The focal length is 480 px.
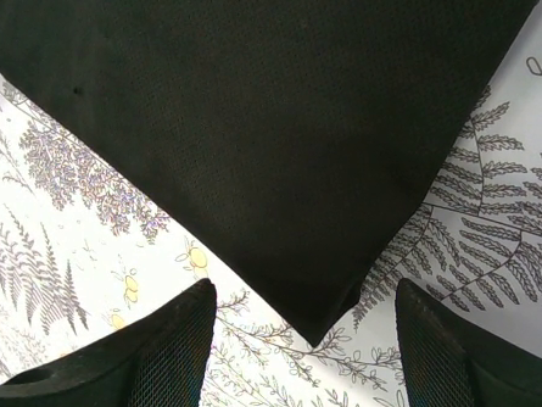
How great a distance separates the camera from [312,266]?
0.15 m

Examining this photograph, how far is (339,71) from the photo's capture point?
131mm

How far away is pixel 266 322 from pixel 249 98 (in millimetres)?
94

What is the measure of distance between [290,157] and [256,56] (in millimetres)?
31

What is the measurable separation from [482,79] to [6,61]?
204 millimetres

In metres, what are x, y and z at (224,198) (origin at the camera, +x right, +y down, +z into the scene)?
(-0.016, -0.002, 0.169)

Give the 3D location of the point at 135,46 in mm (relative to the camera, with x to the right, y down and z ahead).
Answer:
(-46, -54, 172)

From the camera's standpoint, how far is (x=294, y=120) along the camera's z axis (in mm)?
142

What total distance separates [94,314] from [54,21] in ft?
0.55

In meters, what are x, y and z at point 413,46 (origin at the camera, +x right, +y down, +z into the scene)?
(0.036, -0.039, 0.118)

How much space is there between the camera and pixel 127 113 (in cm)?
18.6

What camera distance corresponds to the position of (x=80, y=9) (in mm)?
184

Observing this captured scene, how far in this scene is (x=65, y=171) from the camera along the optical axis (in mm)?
258

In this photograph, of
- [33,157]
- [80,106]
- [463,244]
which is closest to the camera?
[463,244]

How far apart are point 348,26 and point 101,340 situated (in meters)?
0.10

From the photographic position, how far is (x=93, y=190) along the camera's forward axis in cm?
24.7

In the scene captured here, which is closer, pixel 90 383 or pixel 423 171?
pixel 90 383

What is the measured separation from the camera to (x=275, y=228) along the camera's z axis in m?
0.16

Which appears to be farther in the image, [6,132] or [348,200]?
[6,132]

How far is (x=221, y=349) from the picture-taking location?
0.731 ft

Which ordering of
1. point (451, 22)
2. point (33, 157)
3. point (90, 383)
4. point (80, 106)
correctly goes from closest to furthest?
point (90, 383) < point (451, 22) < point (80, 106) < point (33, 157)

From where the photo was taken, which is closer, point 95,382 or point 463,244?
point 95,382
